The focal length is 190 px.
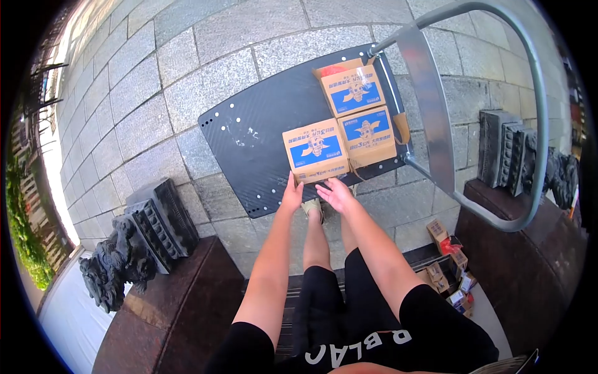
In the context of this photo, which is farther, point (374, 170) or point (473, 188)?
point (473, 188)

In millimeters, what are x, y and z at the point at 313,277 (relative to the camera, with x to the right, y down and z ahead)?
(45, 336, 632)

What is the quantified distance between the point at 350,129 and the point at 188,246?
1165mm

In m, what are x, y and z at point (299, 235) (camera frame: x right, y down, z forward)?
(-0.006, 0.331, 1.208)

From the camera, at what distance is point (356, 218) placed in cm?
48.0

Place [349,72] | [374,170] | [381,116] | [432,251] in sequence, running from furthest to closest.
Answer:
1. [432,251]
2. [374,170]
3. [381,116]
4. [349,72]

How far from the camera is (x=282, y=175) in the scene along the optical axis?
33.02 inches

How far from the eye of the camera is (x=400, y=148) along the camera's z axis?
0.762 m

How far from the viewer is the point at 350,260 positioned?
65.1 cm

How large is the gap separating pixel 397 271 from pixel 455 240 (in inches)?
58.47

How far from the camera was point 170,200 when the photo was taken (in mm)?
1012

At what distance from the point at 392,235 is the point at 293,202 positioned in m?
0.991

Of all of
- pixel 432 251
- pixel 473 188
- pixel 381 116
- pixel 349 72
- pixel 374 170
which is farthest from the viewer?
pixel 432 251

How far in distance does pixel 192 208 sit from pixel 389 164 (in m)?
1.222

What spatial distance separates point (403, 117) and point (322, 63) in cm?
39.0

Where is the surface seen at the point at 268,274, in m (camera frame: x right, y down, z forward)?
(-0.068, 0.187, 0.362)

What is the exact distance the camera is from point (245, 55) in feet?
2.570

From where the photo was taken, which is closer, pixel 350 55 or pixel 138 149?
pixel 350 55

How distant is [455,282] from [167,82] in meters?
2.534

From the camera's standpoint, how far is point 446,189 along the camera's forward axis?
46.4cm

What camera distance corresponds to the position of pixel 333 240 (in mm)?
1223

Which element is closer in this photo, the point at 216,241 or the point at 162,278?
the point at 162,278

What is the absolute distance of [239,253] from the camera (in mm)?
1309
